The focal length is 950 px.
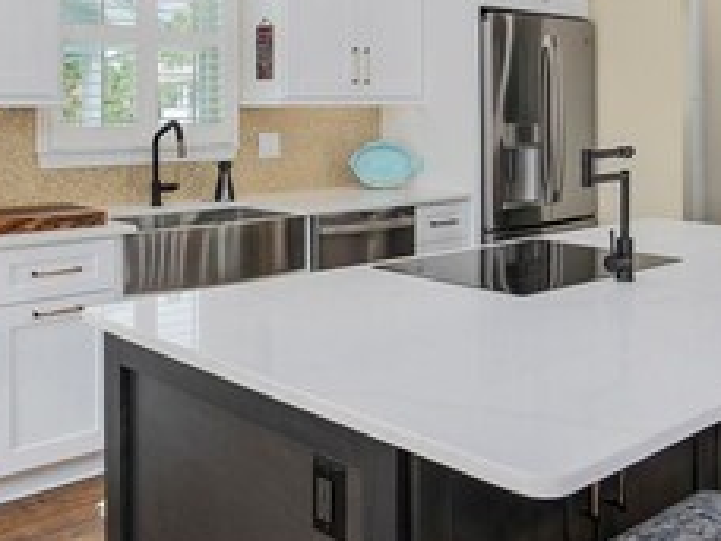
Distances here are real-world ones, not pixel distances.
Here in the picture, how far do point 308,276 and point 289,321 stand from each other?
1.57 feet

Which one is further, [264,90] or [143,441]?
[264,90]

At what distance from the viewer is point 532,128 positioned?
15.4 feet

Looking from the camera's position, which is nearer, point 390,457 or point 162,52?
point 390,457

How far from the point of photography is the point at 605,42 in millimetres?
5014

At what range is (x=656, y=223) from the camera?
337cm

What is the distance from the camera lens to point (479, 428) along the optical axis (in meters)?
1.35

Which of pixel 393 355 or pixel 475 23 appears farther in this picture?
pixel 475 23

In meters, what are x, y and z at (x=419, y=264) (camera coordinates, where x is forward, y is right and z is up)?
(2.57, 0.16, 0.03)

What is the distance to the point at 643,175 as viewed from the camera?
5.01m

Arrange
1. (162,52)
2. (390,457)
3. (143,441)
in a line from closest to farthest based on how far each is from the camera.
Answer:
(390,457)
(143,441)
(162,52)

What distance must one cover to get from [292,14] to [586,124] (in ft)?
5.87

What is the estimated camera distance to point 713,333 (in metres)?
1.86

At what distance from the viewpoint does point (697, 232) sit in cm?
313

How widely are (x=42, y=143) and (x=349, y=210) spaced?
1.27m

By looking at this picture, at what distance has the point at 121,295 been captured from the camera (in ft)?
11.5

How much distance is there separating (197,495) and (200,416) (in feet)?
0.51

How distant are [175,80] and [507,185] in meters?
1.68

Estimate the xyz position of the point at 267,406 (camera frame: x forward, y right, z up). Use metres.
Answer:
(1.70, -0.16, -0.22)

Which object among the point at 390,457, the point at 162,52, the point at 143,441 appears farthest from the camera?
the point at 162,52

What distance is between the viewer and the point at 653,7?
189 inches

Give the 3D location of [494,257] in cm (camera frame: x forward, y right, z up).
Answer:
(267, 37, 5)

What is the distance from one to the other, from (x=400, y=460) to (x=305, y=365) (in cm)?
26
